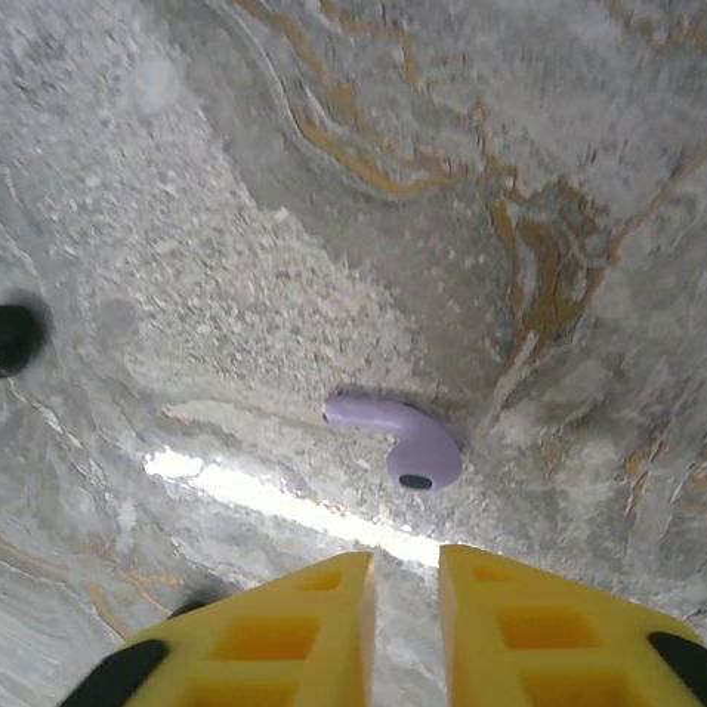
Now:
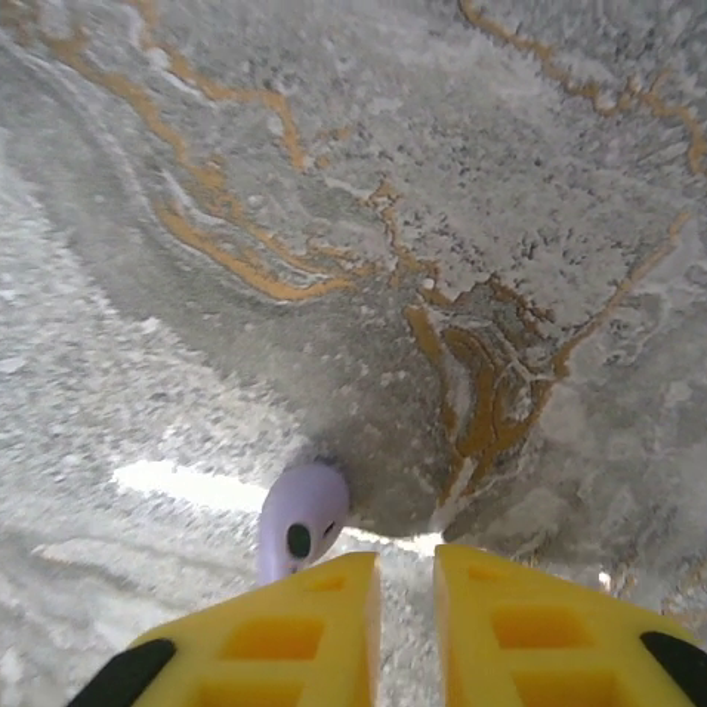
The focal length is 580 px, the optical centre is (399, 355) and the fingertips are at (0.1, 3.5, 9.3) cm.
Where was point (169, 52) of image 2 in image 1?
out of view
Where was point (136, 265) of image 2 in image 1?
[276, 165]
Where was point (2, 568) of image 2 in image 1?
[132, 424]
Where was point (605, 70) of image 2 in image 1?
[660, 11]
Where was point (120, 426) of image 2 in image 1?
[246, 300]
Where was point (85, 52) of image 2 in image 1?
out of view
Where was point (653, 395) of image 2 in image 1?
[688, 280]
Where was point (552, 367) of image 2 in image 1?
[605, 254]
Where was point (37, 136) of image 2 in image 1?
[211, 62]
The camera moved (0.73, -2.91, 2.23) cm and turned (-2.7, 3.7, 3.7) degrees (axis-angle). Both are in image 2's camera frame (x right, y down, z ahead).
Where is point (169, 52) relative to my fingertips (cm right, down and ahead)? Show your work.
In image 1: out of view, so can't triangulate
Depth ≈ 8.6 cm
Right of the camera = (x - centre x) × depth / focal length = (169 - 399) × 8.6 / 580 = -3.4 cm
Down from the camera = (y - centre y) × depth / focal length = (52 - 355) × 8.6 / 580 = -4.5 cm
From the fingertips = (right, down, depth) - fingertips = (-3.4, -4.5, 8.6) - (0.1, 3.5, 9.3) = (-3.5, -8.0, -0.7) cm
If I closed now, would that point be between the fingertips? no
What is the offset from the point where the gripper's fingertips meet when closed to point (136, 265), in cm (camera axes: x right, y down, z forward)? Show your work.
In image 1: (276, 165)
Lens distortion: small
With the camera's turn undone = (276, 165) rotated by (2.7, -3.7, -3.7) degrees = (220, 141)
Parallax in y = 141 - 265 = -124 px
Pixels from centre = 141 - 355 = -214 px
Depth = (focal length × move down - pixels from centre × move ahead) / parallax = (580 × (-2.91) - (-214) × 2.23) / (-124) = (-1687.8 - (-477.22)) / (-124) = -1210.58 / (-124) = 9.8 cm
Right of the camera = (x - centre x) × depth / focal length = (136 - 399) × 9.8 / 580 = -4.4 cm
Down from the camera = (y - centre y) × depth / focal length = (265 - 355) × 9.8 / 580 = -1.5 cm
From the fingertips = (right, down, depth) - fingertips = (-4.4, -1.5, 9.8) - (0.1, 3.5, 9.3) = (-4.5, -5.0, 0.5) cm
If I closed now, would that point be between the fingertips? no
